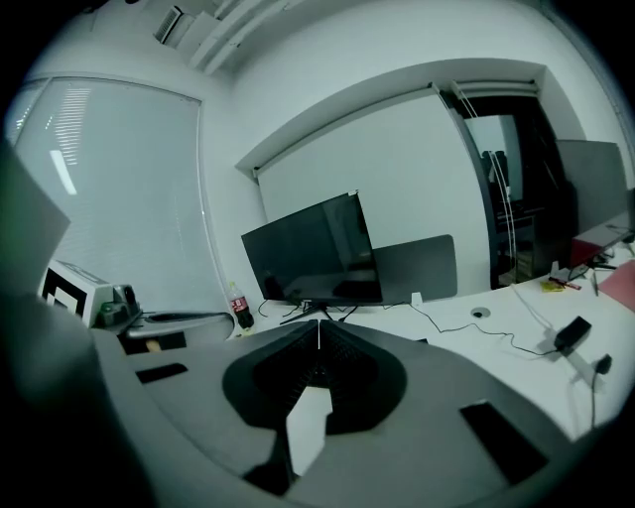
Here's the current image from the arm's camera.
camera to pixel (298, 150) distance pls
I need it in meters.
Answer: The depth is 0.863 m.
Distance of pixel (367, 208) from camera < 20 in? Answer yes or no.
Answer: no
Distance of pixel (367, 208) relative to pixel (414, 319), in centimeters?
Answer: 54.3 cm
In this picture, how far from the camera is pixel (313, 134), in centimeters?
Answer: Maybe 79.8 cm.
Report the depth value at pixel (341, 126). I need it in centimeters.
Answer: Roughly 71.0 cm from the viewpoint.
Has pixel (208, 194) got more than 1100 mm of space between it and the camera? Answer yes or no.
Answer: no
